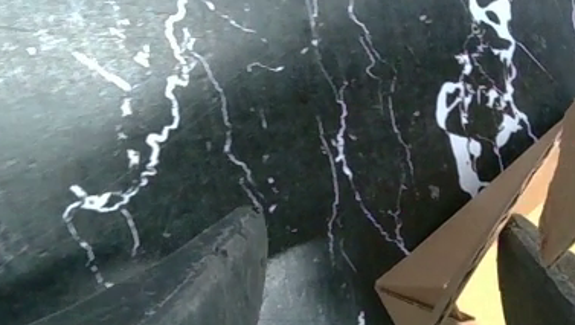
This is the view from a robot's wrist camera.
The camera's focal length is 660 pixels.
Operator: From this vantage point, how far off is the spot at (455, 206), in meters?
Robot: That's 0.267 m.
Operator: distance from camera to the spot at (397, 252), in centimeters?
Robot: Looks like 25.0 cm.
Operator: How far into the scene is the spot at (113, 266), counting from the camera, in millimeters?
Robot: That's 195 mm.
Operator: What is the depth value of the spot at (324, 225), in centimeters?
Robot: 23.3 cm.
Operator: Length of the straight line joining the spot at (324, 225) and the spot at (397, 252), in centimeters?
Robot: 3.6 cm or so.
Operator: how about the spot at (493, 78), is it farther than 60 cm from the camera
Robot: No.
